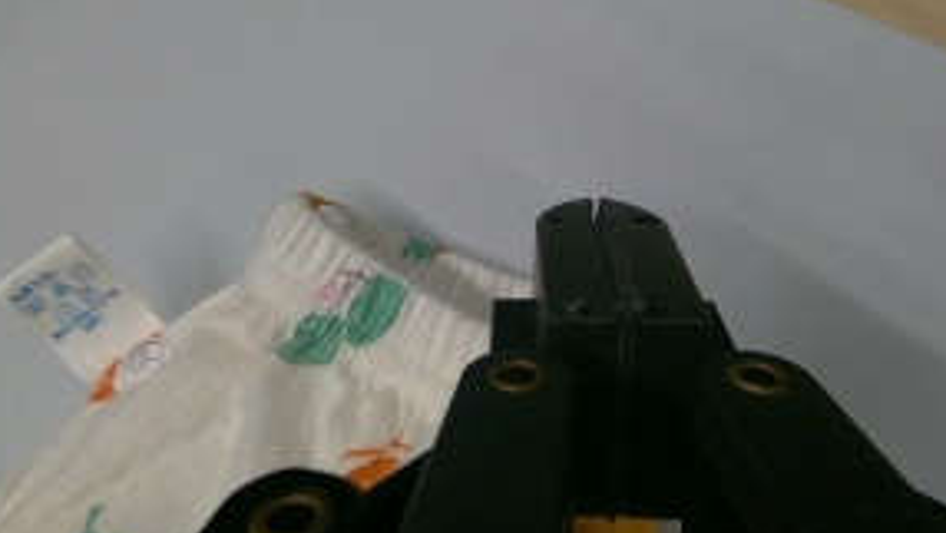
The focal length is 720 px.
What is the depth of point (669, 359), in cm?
7.9
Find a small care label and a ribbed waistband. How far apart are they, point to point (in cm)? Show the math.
Small care label: pixel (71, 296), depth ≈ 16.1 cm
Ribbed waistband: pixel (368, 283), depth ≈ 14.2 cm
Gap in the image plane ≈ 7.1 cm
Depth gap = 16.1 - 14.2 = 1.9 cm
Total distance = √(gap in the image plane² + depth gap²) = √(7.1² + 1.9²) = 7.3 cm
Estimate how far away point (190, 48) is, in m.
0.24
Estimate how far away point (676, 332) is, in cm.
7.8
